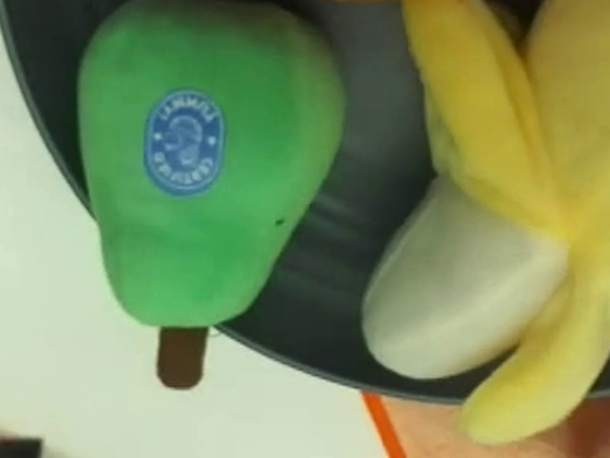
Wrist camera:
Which is the more distant of the surface at x=261, y=256 and the surface at x=184, y=411?
1: the surface at x=261, y=256 2: the surface at x=184, y=411
2: the surface at x=184, y=411

Which is the more distant of the surface at x=197, y=419 and the surface at x=382, y=349?
1: the surface at x=197, y=419 2: the surface at x=382, y=349
1: the surface at x=197, y=419

Which is the more distant of the surface at x=580, y=71 and the surface at x=351, y=26?
1: the surface at x=351, y=26 2: the surface at x=580, y=71
1: the surface at x=351, y=26

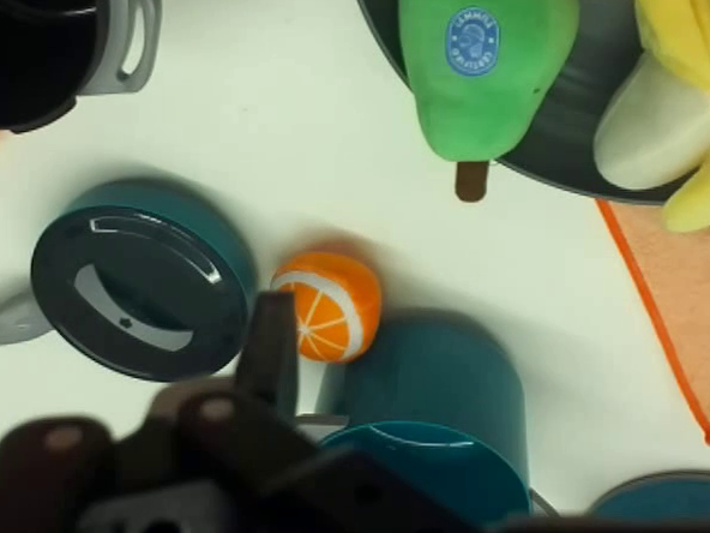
Which is the more distant of the surface at x=337, y=297 and the surface at x=313, y=496?
1: the surface at x=313, y=496 2: the surface at x=337, y=297
2: the surface at x=337, y=297

Which is the more distant of the surface at x=521, y=318 and the surface at x=187, y=6?
1: the surface at x=521, y=318 2: the surface at x=187, y=6
1: the surface at x=521, y=318

Which is the more distant of the surface at x=270, y=232 and the surface at x=669, y=190?
1: the surface at x=669, y=190 2: the surface at x=270, y=232
2: the surface at x=270, y=232

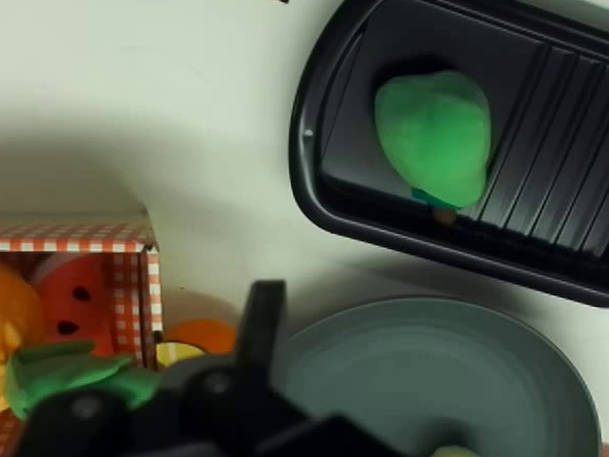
Which is the more distant of the surface at x=561, y=314 and the surface at x=275, y=436?
1: the surface at x=561, y=314 2: the surface at x=275, y=436
1: the surface at x=561, y=314

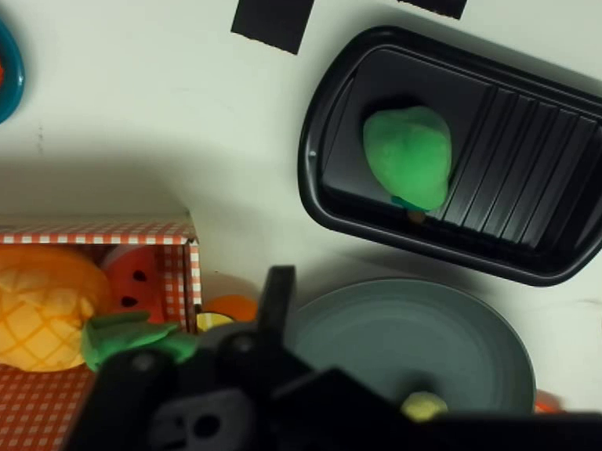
Which is the more distant of the surface at x=343, y=333 and the surface at x=136, y=282?
1: the surface at x=136, y=282 2: the surface at x=343, y=333
2: the surface at x=343, y=333

